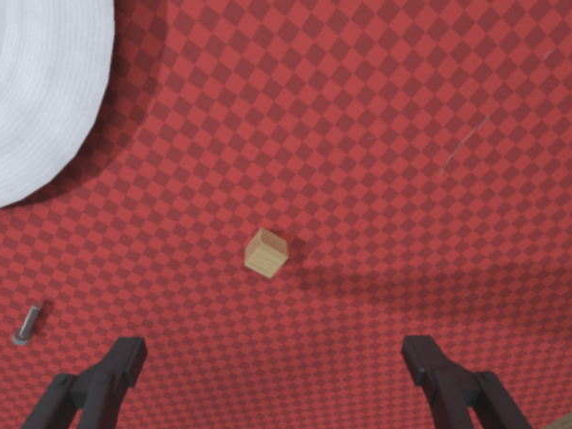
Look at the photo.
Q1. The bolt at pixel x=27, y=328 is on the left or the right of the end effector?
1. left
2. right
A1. 1

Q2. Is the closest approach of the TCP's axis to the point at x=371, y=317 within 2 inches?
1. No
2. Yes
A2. 1

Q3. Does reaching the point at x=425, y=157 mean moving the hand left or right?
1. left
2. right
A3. 2

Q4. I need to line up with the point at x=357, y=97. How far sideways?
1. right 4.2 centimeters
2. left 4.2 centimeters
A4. 1

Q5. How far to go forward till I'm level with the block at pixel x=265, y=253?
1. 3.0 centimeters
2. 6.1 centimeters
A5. 2

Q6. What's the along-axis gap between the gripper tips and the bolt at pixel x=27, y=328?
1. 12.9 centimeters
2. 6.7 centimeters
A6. 2

